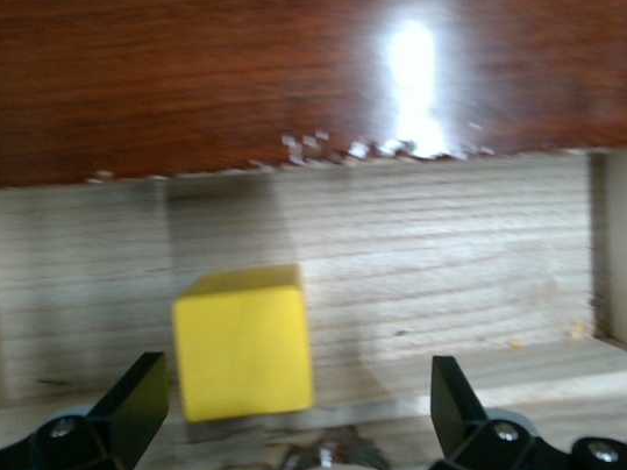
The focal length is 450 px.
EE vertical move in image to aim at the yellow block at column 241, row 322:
Up.
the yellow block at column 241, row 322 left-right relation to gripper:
Left.
